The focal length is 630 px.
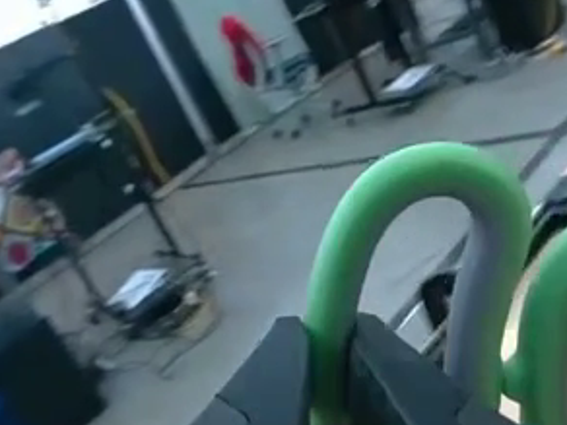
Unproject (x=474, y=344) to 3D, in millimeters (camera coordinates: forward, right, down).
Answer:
(108, 32, 22)

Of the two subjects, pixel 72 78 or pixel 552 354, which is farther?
pixel 72 78

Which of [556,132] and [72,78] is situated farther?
[556,132]

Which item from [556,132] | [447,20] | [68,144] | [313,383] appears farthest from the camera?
[447,20]

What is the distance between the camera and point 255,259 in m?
3.29

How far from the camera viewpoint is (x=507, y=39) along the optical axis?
3.70 m

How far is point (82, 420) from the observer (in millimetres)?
2500

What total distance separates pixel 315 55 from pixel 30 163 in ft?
8.67

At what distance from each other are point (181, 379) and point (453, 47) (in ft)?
8.93

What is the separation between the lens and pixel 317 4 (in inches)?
165.50

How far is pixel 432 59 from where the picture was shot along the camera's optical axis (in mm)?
4049

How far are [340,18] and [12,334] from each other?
276.8 centimetres

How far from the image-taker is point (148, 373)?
2.64 m

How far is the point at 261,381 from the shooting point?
0.08m

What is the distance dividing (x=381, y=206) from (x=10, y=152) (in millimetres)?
2509

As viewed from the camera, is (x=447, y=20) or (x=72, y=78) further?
(x=447, y=20)

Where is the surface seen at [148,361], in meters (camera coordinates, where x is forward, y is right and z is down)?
(2.747, -0.596, 0.657)

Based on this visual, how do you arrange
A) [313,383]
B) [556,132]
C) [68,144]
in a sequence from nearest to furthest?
[313,383] → [68,144] → [556,132]

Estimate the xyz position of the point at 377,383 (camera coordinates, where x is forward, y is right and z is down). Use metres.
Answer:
(0.080, 0.012, 0.022)

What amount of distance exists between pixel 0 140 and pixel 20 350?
0.80m

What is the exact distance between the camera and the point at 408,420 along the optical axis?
2.72 inches

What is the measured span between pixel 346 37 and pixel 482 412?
13.694 feet

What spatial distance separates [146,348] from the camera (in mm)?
2871
